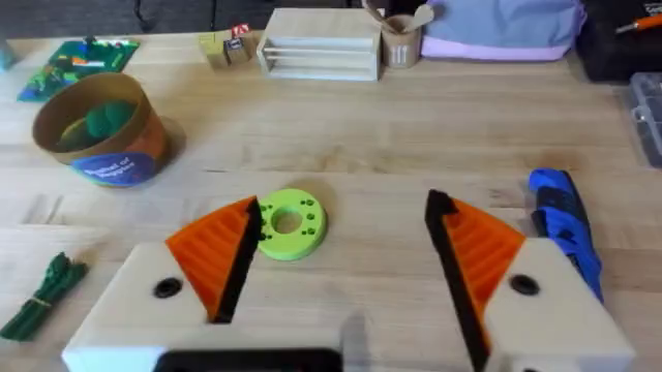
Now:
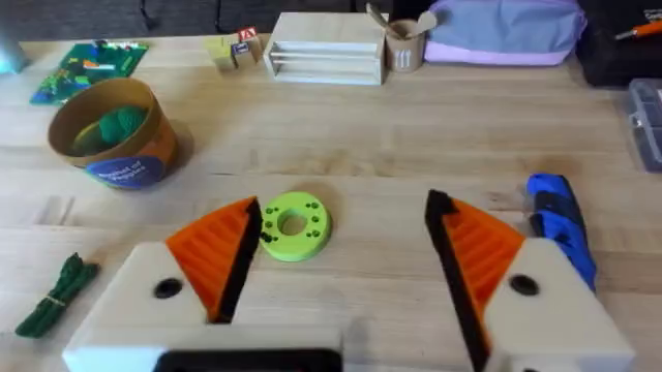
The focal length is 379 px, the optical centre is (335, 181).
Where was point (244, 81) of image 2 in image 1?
[237, 77]
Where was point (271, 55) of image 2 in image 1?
[264, 50]
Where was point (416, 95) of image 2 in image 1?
[413, 91]
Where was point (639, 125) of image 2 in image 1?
[642, 120]
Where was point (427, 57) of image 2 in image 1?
[424, 52]
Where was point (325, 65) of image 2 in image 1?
[320, 61]
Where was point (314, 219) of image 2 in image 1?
[310, 217]
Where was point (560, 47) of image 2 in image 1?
[559, 41]
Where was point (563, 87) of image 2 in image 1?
[563, 82]
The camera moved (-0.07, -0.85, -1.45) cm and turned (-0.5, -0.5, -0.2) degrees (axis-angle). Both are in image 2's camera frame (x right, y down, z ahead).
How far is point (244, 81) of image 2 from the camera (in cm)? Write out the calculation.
In image 1: (237, 77)
Lens distortion: small
With the camera's turn undone = (237, 77) rotated by (0.5, 0.5, 0.2) degrees = (241, 73)
Disparity in y = 73 - 81 = -8 px, too small to triangulate
Depth ~ 63.9 cm
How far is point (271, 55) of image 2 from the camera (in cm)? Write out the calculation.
In image 1: (264, 50)
Lens distortion: small
With the camera's turn undone = (264, 50) rotated by (0.5, 0.5, 0.2) degrees = (268, 46)
Disparity in y = 46 - 55 = -9 px, too small to triangulate
Depth ~ 59.5 cm
